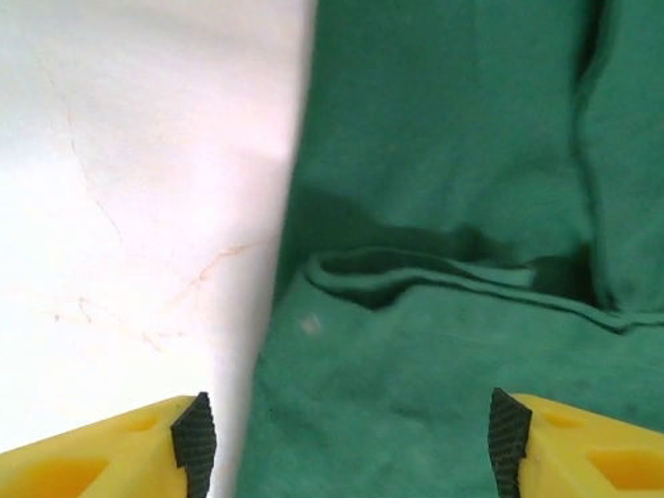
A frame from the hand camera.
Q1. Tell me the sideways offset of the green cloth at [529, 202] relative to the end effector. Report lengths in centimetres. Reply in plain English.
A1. The lateral move that lines the hand up with the green cloth at [529, 202] is 7 cm right.

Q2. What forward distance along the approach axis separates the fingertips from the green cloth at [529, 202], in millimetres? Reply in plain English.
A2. The gripper's remaining advance to be level with the green cloth at [529, 202] is 115 mm.

